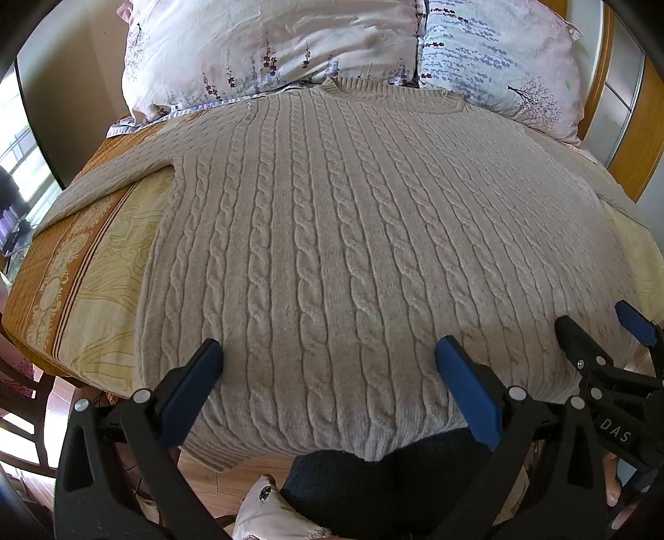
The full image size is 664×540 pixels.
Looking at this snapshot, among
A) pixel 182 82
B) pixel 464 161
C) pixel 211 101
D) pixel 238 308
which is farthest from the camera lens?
pixel 211 101

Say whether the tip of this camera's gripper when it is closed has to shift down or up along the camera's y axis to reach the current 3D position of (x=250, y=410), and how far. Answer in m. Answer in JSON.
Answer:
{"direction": "down", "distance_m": 0.025}

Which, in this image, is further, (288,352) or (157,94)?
(157,94)

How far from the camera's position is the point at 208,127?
9.82 inches

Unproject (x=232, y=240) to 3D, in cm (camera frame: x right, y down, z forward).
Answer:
(-5.7, -1.8, 14.1)

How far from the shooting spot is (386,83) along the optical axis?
0.317 m

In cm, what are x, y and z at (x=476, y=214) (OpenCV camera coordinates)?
(10.4, -4.1, 15.6)

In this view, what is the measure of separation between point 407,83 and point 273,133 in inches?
10.42

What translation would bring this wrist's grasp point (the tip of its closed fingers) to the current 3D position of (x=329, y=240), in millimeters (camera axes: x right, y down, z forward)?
(0, -52, 10)

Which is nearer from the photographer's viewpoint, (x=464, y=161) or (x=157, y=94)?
(x=464, y=161)

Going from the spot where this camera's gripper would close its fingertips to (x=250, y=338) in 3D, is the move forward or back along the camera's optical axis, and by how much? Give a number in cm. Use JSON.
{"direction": "back", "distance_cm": 2.1}

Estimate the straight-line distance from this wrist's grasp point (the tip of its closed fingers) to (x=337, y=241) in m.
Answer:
0.052

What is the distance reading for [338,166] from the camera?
18.6 centimetres

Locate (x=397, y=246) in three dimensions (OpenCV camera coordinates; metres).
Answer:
(0.037, -0.014, 0.139)

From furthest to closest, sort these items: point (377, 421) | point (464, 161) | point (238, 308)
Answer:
point (464, 161)
point (238, 308)
point (377, 421)

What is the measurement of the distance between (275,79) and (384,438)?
43.2 cm

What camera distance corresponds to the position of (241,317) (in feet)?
0.376

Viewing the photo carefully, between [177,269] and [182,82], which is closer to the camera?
[177,269]

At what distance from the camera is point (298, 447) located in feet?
0.309

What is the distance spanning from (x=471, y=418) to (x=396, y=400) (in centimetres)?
3.5

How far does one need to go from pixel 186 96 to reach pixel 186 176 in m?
0.264

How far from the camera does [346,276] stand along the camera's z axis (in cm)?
12.8

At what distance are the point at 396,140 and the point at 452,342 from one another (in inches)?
7.76

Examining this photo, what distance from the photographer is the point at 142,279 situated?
13.5 centimetres

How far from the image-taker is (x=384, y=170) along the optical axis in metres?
0.183

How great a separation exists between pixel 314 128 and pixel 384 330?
20.9 cm

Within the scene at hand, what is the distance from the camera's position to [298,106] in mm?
269
